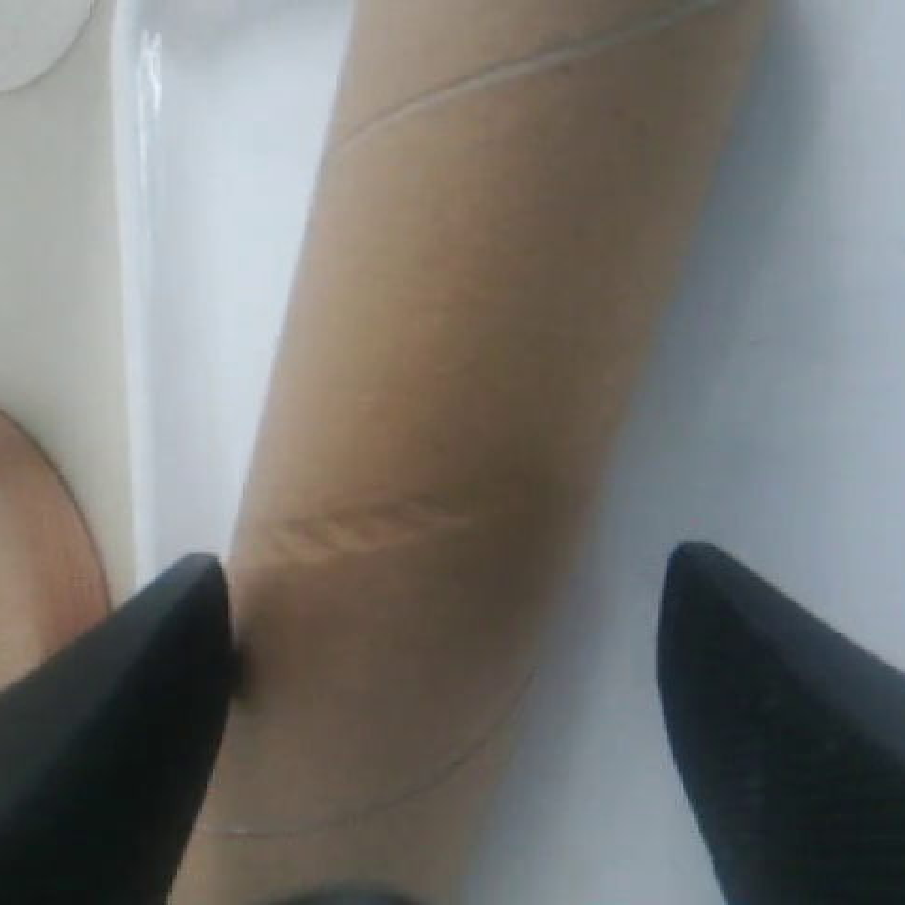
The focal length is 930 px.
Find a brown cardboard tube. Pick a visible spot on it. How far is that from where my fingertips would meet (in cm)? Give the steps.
Where the fingertips would meet: pixel (458, 658), depth: about 12.0 cm
Brown cardboard tube: pixel (526, 146), depth: about 10.0 cm
Ahead = object depth - fingertip depth = 10.0 - 12.0 = -2.0 cm
Right of the fingertips: about 0.7 cm
Down from the fingertips: about -6.0 cm
Distance = sqrt(ahead^2 + right^2 + down^2) = sqrt((-2.0)^2 + 0.7^2 + (-6.0)^2) = 6.4 cm
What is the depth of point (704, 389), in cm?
14.2
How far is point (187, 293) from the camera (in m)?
0.20
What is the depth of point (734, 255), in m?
0.14
